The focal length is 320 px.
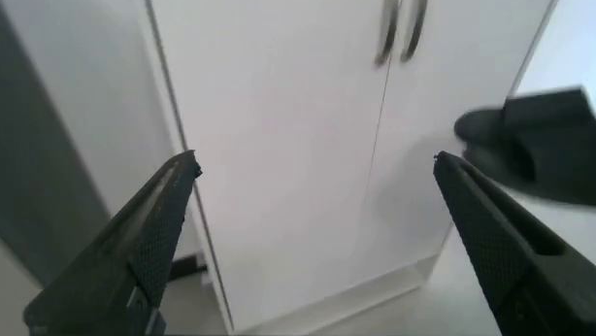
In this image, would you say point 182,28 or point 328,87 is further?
point 328,87

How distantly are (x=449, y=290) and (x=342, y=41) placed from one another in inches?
28.93

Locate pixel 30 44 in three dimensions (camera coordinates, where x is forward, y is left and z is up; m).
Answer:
(0.402, 0.344, 0.159)

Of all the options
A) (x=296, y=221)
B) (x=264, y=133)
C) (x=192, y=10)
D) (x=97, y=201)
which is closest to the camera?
(x=192, y=10)

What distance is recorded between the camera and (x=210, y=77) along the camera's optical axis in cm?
25.9

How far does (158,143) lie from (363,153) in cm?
36.6

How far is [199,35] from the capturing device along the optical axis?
0.777 feet

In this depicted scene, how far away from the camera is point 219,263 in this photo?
1.336 feet

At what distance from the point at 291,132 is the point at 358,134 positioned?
8.7 centimetres

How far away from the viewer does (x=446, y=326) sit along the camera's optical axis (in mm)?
721

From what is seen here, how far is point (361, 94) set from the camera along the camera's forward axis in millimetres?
338

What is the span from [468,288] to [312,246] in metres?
0.55

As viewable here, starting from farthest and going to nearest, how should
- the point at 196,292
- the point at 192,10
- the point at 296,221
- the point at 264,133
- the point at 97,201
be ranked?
the point at 196,292 → the point at 97,201 → the point at 296,221 → the point at 264,133 → the point at 192,10

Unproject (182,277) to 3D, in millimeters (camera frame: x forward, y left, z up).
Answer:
(808, 300, -282)

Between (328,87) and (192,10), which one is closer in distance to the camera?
(192,10)

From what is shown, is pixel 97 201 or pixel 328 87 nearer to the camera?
pixel 328 87

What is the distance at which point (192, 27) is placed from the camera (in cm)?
23.1

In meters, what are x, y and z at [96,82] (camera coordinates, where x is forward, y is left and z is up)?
(0.459, 0.295, 0.126)

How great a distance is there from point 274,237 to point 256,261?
49 millimetres

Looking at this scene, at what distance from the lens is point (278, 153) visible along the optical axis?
338 millimetres

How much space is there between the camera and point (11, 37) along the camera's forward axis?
390mm

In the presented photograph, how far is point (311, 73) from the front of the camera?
0.30 meters

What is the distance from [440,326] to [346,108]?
0.63 metres
